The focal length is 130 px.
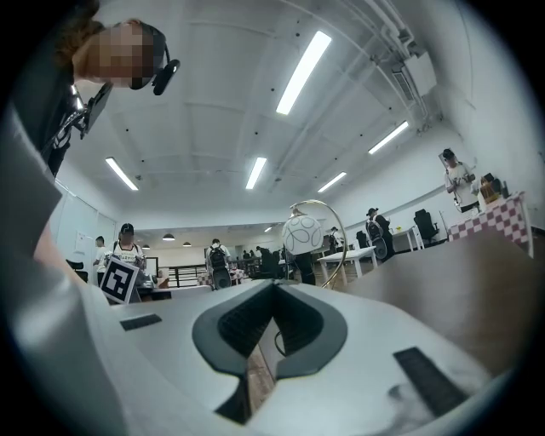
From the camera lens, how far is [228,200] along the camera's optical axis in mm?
4230

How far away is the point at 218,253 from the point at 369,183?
198.09 inches

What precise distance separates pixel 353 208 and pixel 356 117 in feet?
10.631

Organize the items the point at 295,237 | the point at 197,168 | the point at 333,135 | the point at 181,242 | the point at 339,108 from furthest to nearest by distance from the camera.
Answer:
the point at 181,242 → the point at 197,168 → the point at 333,135 → the point at 339,108 → the point at 295,237

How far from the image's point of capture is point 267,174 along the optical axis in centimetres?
411.1

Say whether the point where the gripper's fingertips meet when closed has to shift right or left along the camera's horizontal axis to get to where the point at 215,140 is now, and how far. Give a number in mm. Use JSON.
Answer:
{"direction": "left", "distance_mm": 1379}

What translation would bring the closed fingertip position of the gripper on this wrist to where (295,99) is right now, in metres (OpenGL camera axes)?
(0.291, 1.606, -1.214)

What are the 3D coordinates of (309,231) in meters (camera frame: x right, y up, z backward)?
(0.100, -0.039, -0.345)

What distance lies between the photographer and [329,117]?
2.089 meters

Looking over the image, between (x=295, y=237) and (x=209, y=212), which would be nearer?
(x=295, y=237)

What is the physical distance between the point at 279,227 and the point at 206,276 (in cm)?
454.4

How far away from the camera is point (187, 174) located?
3.429 meters

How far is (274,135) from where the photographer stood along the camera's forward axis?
9.102 feet

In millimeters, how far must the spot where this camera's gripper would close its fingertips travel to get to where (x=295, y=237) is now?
253

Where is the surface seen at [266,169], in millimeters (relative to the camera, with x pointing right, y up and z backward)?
(-232, 1512, -3876)

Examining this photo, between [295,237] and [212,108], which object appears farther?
[212,108]

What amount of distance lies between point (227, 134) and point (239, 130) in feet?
0.967

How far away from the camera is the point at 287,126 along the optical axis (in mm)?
2551

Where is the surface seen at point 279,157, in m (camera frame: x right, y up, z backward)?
(0.179, 1.723, -3.473)

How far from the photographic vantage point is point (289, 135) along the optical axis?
110.41 inches

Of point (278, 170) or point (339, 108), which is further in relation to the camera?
point (278, 170)

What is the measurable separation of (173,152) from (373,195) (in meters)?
6.214

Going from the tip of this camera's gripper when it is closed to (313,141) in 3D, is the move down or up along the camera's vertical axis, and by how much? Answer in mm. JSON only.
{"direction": "up", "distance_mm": 1842}

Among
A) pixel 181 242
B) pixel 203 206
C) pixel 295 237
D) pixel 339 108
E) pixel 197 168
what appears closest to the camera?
pixel 295 237

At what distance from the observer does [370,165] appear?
371.5cm

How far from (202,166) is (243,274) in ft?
10.374

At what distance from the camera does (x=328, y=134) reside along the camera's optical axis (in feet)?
8.866
